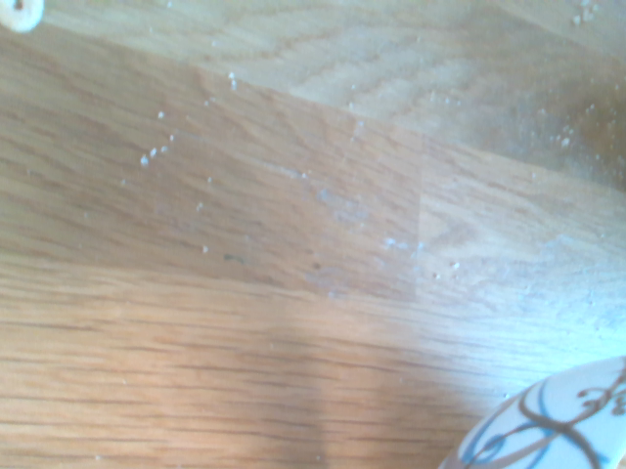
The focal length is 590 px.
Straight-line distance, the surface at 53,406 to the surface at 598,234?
17.2 centimeters
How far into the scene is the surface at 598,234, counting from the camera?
20.1 centimeters
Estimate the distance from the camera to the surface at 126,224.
12.8 centimeters
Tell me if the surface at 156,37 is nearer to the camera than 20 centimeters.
yes
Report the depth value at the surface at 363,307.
15.4 centimeters
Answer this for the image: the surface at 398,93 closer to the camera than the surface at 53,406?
no
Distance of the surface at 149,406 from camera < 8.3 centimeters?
no
